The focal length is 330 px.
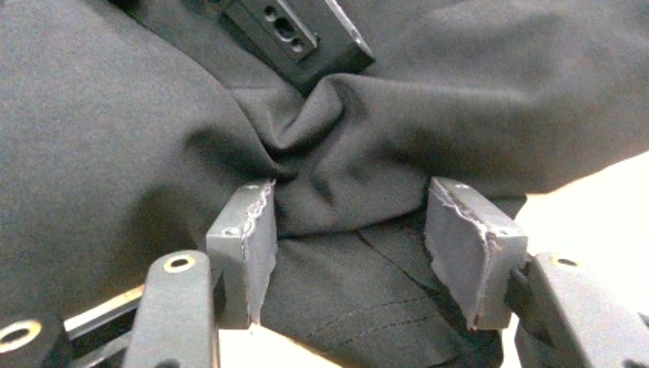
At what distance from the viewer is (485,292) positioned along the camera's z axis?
0.07 metres

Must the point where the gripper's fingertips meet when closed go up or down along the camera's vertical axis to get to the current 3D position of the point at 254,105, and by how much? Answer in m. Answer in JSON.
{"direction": "up", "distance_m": 0.031}

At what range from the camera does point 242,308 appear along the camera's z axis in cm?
7.3

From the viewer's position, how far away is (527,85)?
10.7cm

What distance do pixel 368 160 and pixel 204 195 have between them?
0.167ft

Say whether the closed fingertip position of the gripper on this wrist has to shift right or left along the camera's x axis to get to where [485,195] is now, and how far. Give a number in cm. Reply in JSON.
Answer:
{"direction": "right", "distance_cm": 4.7}

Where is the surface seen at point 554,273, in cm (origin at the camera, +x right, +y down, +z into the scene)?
(4.4, 1.7, 6.3)

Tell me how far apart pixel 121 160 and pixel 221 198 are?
28 millimetres

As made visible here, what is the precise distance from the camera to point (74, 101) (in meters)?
0.08

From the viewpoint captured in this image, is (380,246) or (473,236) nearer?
(473,236)

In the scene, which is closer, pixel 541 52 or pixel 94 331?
pixel 94 331

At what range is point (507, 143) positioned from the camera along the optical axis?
10.5 cm

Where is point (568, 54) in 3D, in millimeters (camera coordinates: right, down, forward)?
(80, -42, 108)

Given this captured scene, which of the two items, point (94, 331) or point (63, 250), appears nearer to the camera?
point (94, 331)

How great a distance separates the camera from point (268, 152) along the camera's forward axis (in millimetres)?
109

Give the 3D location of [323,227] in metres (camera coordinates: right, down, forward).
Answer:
(0.000, 0.014, 0.107)

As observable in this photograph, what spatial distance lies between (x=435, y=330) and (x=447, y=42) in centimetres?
9.0

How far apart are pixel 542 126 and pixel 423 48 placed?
4.6 cm

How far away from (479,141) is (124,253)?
4.26 inches

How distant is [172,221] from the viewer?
93 mm

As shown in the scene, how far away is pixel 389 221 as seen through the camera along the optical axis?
11.6cm

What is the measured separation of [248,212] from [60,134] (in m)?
0.05

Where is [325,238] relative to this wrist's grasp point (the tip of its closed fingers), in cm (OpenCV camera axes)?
(-0.8, 1.2, 0.0)

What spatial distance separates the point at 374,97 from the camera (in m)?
0.10

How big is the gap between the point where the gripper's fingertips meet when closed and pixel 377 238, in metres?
0.02
